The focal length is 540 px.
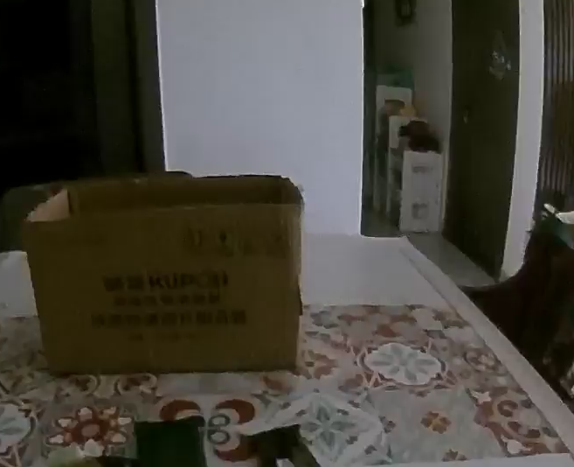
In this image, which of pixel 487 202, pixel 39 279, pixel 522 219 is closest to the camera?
pixel 39 279

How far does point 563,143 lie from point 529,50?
19.72 inches

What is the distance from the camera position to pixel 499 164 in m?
2.963

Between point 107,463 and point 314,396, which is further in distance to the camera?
point 314,396

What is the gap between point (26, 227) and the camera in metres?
0.404

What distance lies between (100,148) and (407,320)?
54.01 inches

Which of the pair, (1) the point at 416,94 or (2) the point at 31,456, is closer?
(2) the point at 31,456

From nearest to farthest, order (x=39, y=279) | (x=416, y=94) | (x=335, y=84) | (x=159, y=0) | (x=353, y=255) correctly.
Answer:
(x=39, y=279)
(x=353, y=255)
(x=159, y=0)
(x=335, y=84)
(x=416, y=94)

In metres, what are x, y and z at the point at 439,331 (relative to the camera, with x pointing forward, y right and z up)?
(0.559, 0.164, -0.097)

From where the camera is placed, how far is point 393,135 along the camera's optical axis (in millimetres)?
3956

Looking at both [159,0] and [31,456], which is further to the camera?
[159,0]

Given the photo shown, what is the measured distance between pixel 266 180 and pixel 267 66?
3.571ft

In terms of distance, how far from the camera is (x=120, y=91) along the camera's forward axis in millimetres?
1624

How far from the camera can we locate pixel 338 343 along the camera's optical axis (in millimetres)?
524

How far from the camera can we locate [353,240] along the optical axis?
88.1 centimetres

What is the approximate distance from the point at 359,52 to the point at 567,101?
4.726ft

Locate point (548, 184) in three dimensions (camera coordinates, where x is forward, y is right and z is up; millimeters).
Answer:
(2519, 1311, 326)

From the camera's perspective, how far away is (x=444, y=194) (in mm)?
3738

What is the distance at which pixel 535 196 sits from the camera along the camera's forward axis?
8.341 feet

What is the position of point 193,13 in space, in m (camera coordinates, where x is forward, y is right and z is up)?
(1.481, -0.242, 0.661)

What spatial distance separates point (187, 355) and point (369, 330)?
0.203m

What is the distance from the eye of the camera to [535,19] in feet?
7.811

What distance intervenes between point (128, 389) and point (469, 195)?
3.216m
